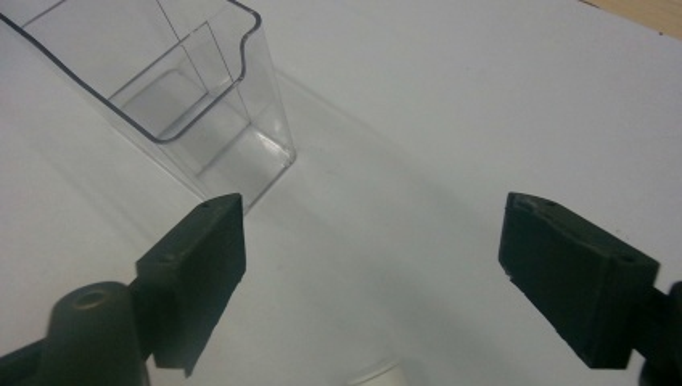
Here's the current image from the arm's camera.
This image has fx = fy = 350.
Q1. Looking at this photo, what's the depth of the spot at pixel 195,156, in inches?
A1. 5.7in

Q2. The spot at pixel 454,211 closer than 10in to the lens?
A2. Yes

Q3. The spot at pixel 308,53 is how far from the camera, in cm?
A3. 26.1cm

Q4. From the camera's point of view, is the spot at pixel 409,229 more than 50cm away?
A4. No

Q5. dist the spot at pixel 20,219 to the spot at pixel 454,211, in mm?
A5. 264mm

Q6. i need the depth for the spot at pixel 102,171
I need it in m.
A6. 0.226m

